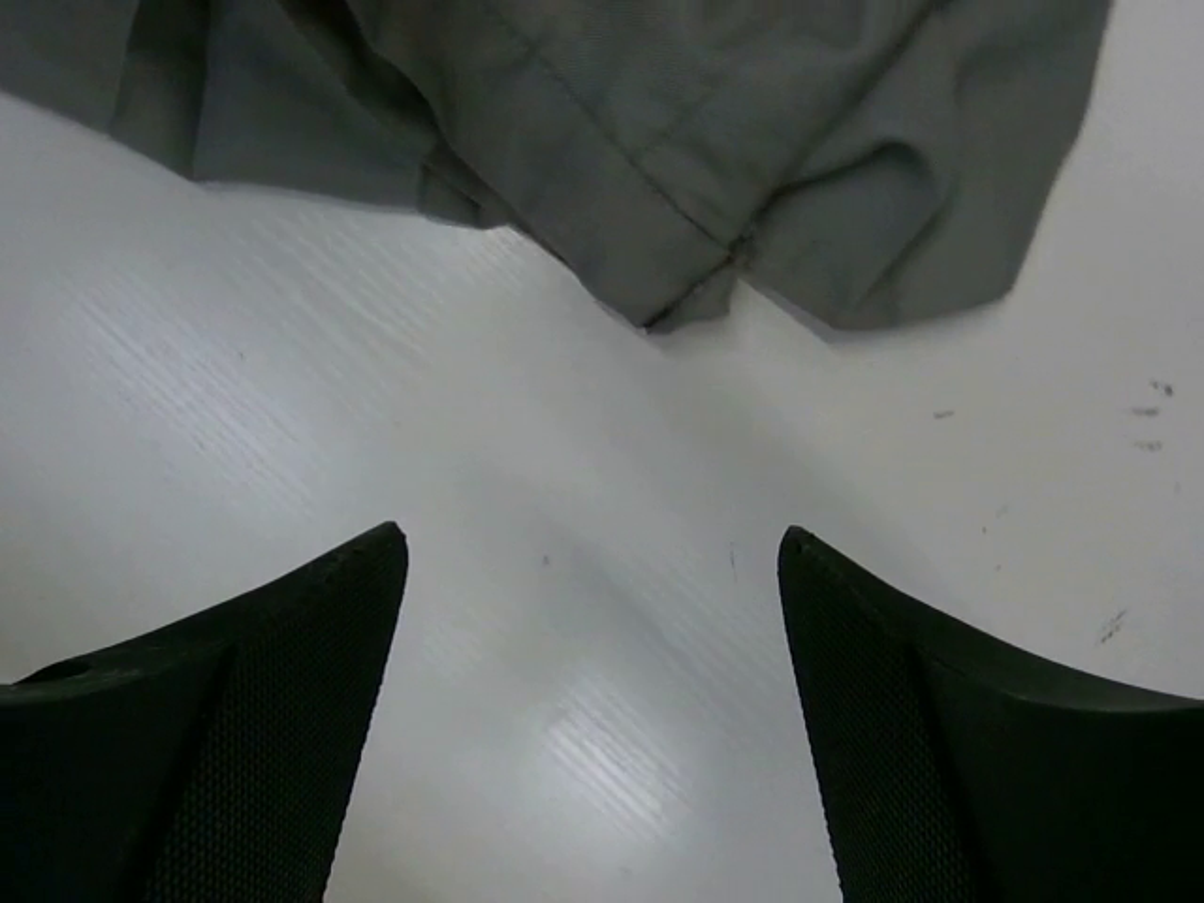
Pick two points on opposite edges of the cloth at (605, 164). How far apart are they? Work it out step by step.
True size ~ 28.4 cm
Edges: (166, 164), (1060, 164)
Apparent size = 1060 - 166 = 894 px
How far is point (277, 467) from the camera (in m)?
0.273
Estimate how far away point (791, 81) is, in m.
0.201
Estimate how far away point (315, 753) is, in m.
0.104
